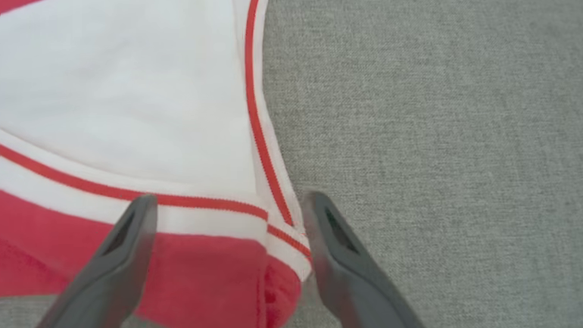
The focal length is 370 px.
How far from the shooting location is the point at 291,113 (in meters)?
0.154

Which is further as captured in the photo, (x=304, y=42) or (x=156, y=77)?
(x=304, y=42)

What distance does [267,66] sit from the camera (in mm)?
161

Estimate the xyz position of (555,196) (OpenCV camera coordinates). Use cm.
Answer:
(10.7, 1.4, 16.1)

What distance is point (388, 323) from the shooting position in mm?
69

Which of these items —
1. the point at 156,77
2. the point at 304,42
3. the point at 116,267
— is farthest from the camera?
the point at 304,42

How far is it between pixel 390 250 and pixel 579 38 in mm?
152

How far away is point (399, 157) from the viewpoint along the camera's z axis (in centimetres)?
15.5

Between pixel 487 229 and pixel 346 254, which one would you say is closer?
pixel 346 254

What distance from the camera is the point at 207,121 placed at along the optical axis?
0.431 ft

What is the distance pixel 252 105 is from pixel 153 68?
1.55 inches

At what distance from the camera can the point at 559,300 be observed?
0.479 ft

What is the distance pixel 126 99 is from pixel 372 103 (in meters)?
0.098

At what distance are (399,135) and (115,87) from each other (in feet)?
0.370

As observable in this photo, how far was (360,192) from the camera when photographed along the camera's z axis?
0.147 meters

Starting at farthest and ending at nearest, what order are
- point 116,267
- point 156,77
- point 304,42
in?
point 304,42 > point 156,77 > point 116,267

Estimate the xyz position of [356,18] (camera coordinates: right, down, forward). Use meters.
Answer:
(0.029, -0.066, 0.179)

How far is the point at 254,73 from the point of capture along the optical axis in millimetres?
153

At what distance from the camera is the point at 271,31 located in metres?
0.168

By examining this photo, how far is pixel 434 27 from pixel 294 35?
67 millimetres

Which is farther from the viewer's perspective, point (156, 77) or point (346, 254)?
point (156, 77)

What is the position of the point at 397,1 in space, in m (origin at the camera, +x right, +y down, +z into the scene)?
(0.049, -0.077, 0.187)

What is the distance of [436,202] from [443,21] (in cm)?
9.0
